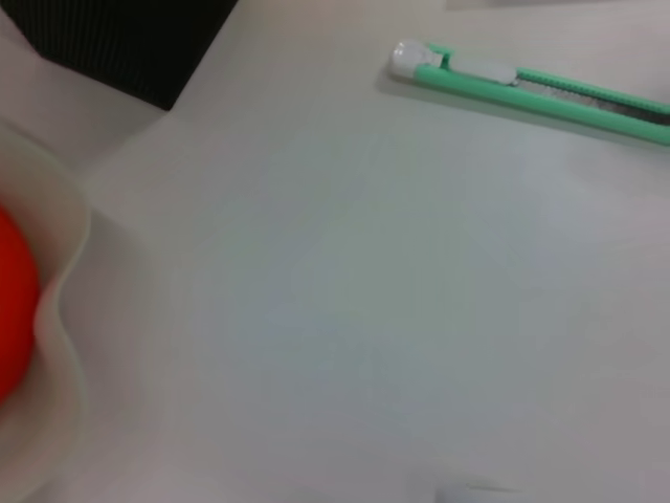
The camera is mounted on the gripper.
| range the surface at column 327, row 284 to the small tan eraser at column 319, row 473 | Not found |
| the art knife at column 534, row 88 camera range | 0.27 m |
